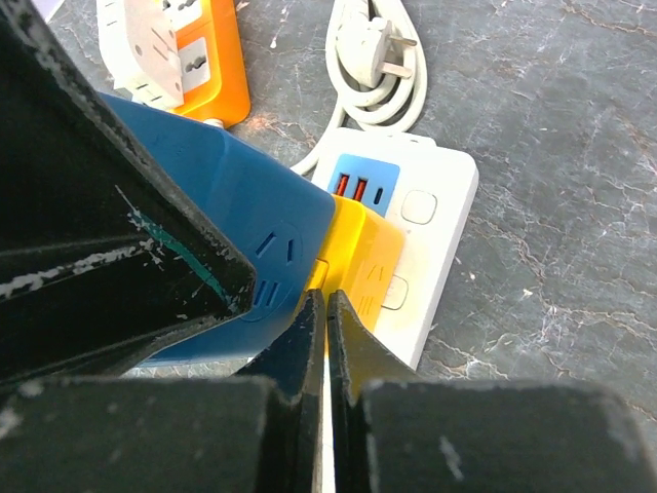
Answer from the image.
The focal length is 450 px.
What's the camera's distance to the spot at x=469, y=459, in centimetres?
About 3.1 cm

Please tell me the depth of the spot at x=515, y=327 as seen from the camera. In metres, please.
About 0.209 m

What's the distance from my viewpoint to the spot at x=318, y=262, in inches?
About 5.9 in

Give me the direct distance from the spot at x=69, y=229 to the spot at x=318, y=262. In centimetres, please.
About 8.9 cm

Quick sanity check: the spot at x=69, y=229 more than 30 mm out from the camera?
Yes

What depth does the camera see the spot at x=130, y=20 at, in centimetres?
About 23.5 cm

